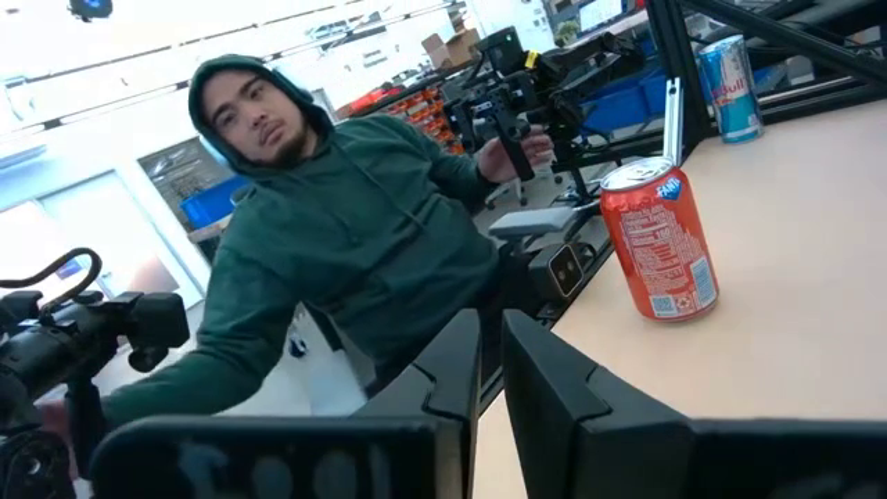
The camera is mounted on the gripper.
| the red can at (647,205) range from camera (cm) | 31 |
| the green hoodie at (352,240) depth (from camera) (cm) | 64 |
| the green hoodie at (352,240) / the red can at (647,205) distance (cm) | 43 |
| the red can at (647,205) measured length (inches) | 5 |
